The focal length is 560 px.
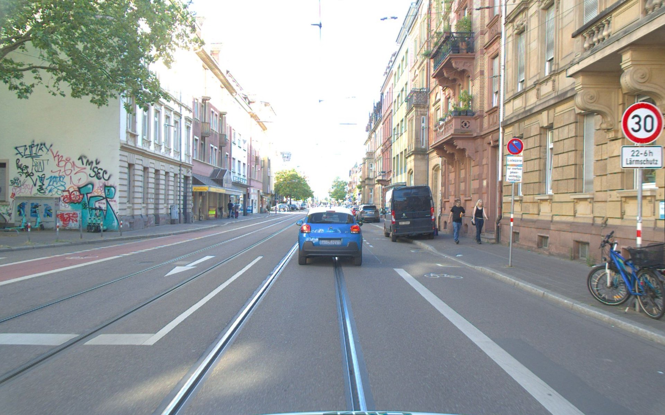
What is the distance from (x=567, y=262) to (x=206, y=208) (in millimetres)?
40565

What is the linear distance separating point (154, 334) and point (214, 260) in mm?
8731

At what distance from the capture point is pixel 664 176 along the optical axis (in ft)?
37.1

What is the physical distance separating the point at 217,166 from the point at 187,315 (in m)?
48.4

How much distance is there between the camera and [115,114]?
2910 centimetres

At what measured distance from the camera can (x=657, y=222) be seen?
1161 cm

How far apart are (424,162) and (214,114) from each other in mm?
23835

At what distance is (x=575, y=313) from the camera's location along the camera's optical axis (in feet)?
28.1

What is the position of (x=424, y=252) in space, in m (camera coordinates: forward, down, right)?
(19.95, 1.65, 3.09)

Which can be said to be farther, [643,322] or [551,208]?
[551,208]

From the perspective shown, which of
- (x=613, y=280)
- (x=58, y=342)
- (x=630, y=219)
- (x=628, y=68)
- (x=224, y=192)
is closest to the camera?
(x=58, y=342)

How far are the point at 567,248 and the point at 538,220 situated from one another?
231 cm

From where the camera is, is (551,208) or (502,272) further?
(551,208)

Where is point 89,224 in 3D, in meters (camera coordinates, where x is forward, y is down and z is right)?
(29.03, 1.03, -12.88)

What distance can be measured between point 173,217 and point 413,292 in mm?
31696

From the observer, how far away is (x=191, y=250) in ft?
61.4

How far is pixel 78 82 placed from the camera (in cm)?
2395

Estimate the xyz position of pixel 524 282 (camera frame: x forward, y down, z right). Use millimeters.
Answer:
(11645, 1561, 3877)

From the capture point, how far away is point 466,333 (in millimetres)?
6900

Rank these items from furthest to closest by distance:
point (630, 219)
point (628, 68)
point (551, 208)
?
1. point (551, 208)
2. point (630, 219)
3. point (628, 68)

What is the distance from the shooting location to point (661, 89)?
11.0 metres

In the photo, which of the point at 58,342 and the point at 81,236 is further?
the point at 81,236

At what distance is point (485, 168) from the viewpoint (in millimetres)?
25093
